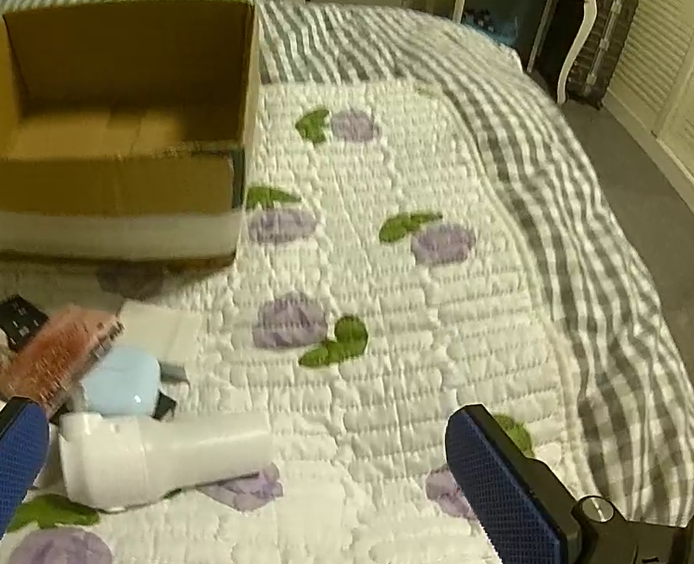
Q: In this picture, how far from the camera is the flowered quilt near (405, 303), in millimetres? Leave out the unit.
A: 301
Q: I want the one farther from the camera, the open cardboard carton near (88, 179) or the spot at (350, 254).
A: spot at (350, 254)
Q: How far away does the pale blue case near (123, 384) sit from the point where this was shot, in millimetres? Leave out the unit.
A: 221
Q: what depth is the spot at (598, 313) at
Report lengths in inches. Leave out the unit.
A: 11.9
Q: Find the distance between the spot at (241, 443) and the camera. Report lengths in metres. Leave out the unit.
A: 0.213
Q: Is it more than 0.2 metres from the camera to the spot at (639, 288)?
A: Yes
